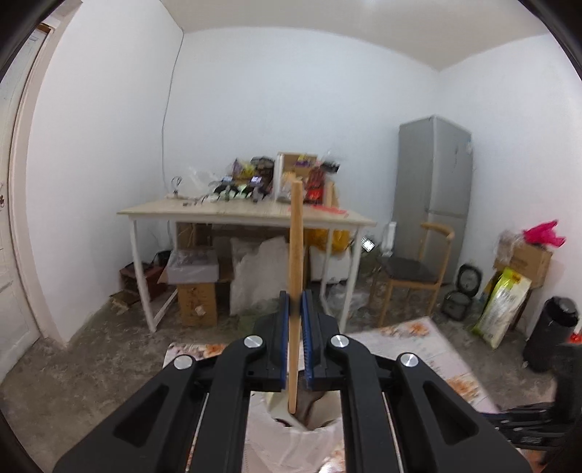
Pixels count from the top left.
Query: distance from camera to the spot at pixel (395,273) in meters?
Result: 1.18 m
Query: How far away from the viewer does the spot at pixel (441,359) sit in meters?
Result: 0.44 m
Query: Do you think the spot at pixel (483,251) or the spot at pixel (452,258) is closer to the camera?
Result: the spot at pixel (483,251)
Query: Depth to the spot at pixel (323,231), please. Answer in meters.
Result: 1.82 m
